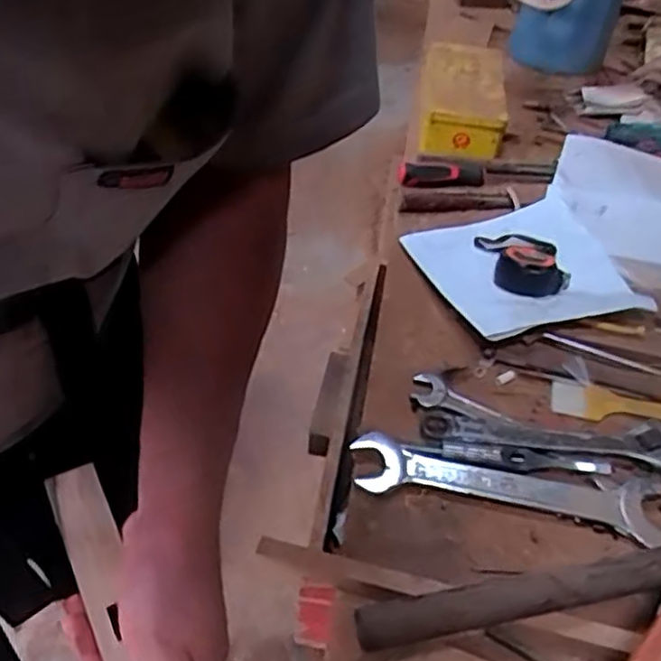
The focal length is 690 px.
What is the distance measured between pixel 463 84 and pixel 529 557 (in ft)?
2.132

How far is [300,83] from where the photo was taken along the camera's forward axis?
34.6 centimetres

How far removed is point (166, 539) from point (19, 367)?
12.0 centimetres

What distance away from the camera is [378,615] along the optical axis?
0.425 m

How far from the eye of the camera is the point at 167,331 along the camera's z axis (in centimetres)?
40.3

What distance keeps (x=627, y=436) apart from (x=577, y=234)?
0.262 m

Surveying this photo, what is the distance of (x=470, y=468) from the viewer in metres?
0.549

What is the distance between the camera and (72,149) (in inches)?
9.67

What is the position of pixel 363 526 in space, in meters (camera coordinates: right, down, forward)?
(0.025, 0.151, 0.536)

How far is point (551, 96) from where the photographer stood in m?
1.036

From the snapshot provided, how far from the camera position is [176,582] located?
0.372 metres

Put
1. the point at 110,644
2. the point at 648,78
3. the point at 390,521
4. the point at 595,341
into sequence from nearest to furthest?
1. the point at 110,644
2. the point at 390,521
3. the point at 595,341
4. the point at 648,78

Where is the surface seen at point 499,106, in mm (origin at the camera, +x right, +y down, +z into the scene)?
(227, -300, 926)

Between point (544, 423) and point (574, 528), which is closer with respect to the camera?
point (574, 528)

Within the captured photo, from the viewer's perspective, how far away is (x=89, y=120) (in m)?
0.241

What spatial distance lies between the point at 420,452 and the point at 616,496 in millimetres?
156

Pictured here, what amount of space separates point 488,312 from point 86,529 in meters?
0.449

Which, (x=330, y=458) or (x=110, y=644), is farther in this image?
(x=330, y=458)

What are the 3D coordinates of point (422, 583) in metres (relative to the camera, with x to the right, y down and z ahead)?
(0.064, 0.176, 0.482)

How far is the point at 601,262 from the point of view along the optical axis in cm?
73.6

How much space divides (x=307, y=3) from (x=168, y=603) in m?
0.305

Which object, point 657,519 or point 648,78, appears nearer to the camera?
point 657,519

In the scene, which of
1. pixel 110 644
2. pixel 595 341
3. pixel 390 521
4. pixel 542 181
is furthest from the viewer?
pixel 542 181
